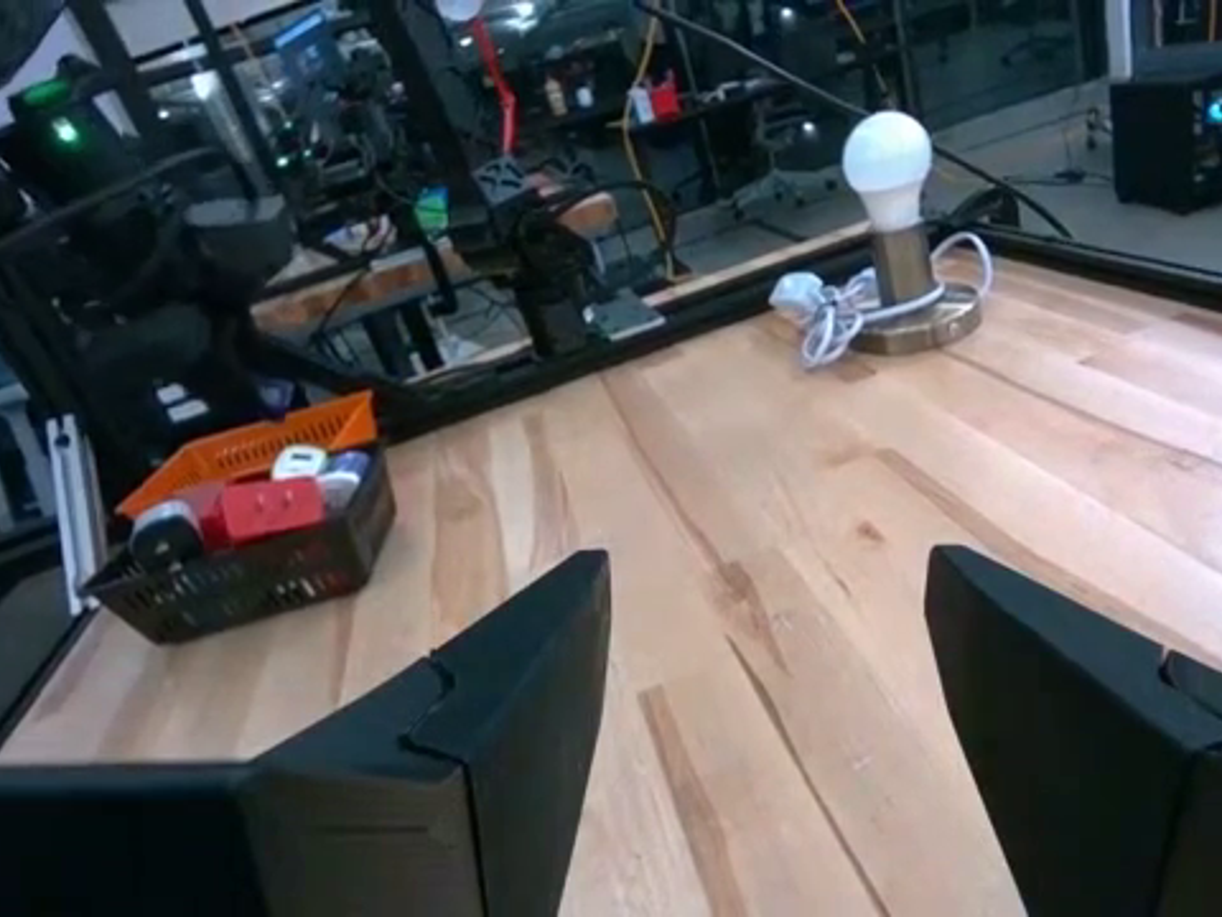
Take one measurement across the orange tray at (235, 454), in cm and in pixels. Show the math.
Physical size ~ 16.7 cm
Edge pixels: (137, 488), (373, 413)
Apparent size = sqrt((373 - 137)**2 + (488 - 413)**2) = 248 px
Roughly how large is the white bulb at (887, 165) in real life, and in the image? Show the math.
Physical size ~ 8.0 cm
Edge pixels: (887, 113), (887, 230)
Apparent size = 230 - 113 = 117 px
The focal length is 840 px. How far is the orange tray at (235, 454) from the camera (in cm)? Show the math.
Depth = focal length * physical size / apparent size = 840 * 16.7 / 248 = 56.6 cm
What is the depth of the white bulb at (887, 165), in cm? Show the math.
Depth = focal length * physical size / apparent size = 840 * 8.0 / 117 = 57.4 cm
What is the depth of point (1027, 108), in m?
4.602
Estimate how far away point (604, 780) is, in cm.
30.0
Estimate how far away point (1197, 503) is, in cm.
35.0
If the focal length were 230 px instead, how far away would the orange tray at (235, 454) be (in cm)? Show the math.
Depth = focal length * physical size / apparent size = 230 * 16.7 / 248 = 15.5 cm
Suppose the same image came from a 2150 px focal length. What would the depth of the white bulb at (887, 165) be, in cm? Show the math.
Depth = focal length * physical size / apparent size = 2150 * 8.0 / 117 = 147.0 cm
